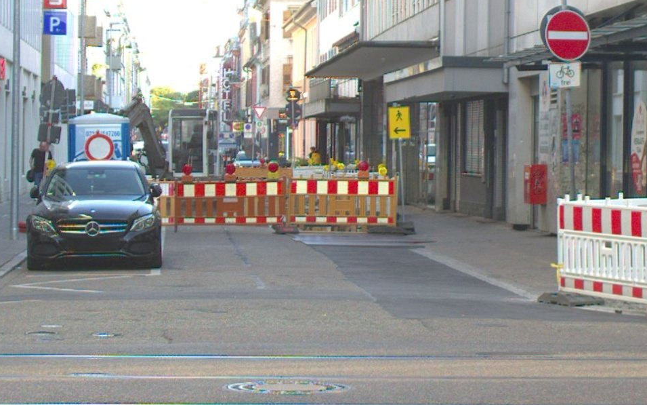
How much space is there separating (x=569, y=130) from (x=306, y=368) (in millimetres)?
24432

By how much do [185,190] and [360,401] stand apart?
102 feet

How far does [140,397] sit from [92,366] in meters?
2.32

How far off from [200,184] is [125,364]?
27710 mm

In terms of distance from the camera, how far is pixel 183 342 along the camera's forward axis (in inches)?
767

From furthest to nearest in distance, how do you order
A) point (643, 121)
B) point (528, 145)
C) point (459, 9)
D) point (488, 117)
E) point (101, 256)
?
point (459, 9) > point (488, 117) > point (528, 145) > point (643, 121) > point (101, 256)

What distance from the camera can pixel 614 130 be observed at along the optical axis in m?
39.9

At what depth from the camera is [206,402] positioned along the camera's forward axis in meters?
14.5

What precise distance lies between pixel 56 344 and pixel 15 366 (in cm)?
235

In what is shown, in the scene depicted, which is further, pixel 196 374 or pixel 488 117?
pixel 488 117

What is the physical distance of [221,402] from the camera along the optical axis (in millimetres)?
14535

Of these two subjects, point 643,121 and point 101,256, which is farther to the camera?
point 643,121

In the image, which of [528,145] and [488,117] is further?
[488,117]

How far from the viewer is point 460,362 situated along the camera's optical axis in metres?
17.7

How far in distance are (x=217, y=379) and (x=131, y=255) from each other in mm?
14418

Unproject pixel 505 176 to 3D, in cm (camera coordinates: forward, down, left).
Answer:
(5027, -56, -394)

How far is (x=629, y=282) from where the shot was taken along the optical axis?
77.9 feet

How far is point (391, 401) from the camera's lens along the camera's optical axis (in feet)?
48.1

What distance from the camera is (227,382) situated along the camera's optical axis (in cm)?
1610

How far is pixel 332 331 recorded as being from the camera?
2087 centimetres

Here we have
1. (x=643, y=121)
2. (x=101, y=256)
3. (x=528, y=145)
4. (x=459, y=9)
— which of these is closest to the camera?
(x=101, y=256)

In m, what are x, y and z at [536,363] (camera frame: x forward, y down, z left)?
(17.41, 1.20, -1.60)

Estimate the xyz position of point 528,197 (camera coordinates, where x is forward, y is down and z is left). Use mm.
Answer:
(46634, -114, -4103)
